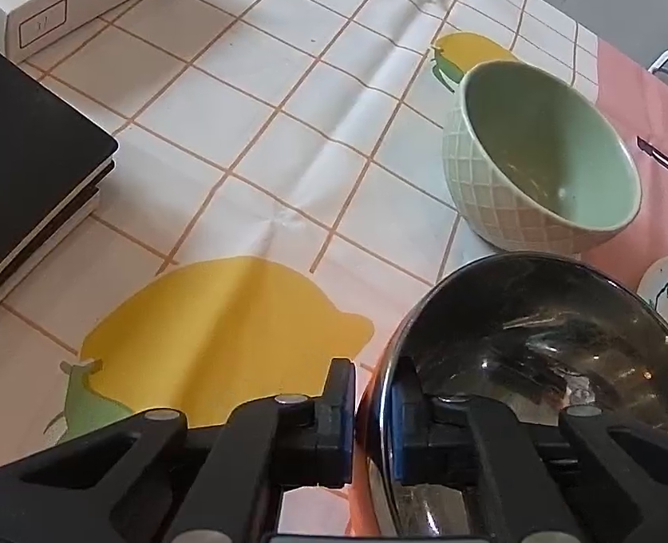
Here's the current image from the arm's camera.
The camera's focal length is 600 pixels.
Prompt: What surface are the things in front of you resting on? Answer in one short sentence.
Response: They are on a surface covered with a white cloth that has a grid of brown lines and yellow lemons.

Prompt: Work out how far the lemon-print tablecloth at pixel (248,145) is from the camera's viewpoint. I need it in millimetres. Leave out the unit.
Response: 251

Prompt: What depth does the camera see the green bowl at pixel (543,157) at in millimetres? Leave out the unit.
Response: 282

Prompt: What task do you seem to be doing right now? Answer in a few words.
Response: Gripping a bowl by its rim

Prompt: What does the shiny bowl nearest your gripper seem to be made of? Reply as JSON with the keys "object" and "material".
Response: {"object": "shiny bowl", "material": "metal"}

